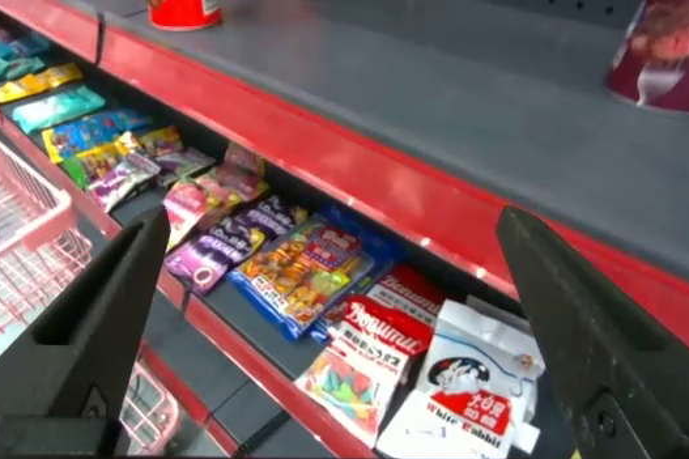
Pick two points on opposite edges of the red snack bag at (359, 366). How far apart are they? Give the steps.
Physical size ≈ 16.2 cm
Opposite edges: (333, 415), (392, 308)
Apparent size = √((392 − 333)² + (415 − 308)²) = 122 px
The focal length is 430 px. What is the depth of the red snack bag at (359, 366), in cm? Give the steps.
Distance = focal length × physical size / apparent size = 430 × 16.2 / 122 = 57.1 cm
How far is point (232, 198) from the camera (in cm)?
81.8
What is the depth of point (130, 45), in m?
0.357
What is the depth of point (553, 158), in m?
0.220
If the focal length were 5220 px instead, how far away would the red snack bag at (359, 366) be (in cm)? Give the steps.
Distance = focal length × physical size / apparent size = 5220 × 16.2 / 122 = 693.1 cm
